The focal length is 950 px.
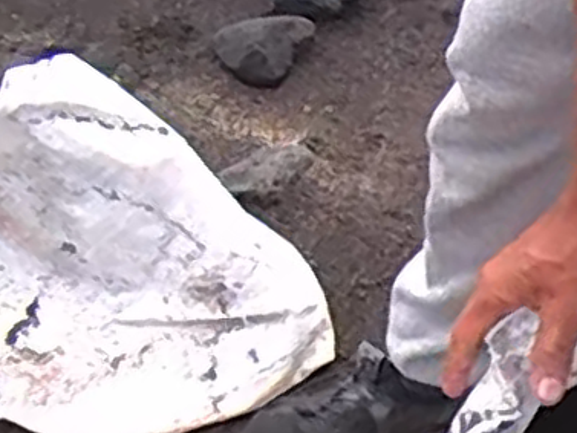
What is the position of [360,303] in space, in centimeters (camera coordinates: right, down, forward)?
(7.7, 9.5, 103.9)

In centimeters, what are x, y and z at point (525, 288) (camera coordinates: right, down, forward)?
(13.3, 4.1, 55.0)

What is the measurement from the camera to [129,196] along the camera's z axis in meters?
0.970

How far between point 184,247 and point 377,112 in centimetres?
39.1

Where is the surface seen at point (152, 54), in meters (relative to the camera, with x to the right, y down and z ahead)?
(-0.189, -0.225, 1.321)

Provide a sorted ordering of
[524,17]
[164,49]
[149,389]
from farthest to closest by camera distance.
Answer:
[164,49] → [149,389] → [524,17]

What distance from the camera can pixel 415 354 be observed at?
0.827 metres

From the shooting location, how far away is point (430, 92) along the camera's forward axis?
1.274 m

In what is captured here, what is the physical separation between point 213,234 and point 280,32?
441 mm

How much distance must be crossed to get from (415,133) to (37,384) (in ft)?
1.859

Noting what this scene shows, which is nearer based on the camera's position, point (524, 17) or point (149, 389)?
point (524, 17)

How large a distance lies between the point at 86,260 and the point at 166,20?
1.658ft

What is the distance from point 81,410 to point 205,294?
17.4 centimetres

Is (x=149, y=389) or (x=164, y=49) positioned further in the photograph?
(x=164, y=49)

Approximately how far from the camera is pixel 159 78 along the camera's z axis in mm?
1289

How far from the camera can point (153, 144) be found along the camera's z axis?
0.964 m

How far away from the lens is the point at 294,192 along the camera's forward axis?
1.146 meters

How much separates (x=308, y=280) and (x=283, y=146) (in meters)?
0.281

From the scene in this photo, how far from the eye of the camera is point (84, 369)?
982mm

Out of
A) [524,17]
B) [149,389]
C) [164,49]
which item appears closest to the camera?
[524,17]

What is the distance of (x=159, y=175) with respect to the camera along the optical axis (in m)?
0.956

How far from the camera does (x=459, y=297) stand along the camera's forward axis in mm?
772
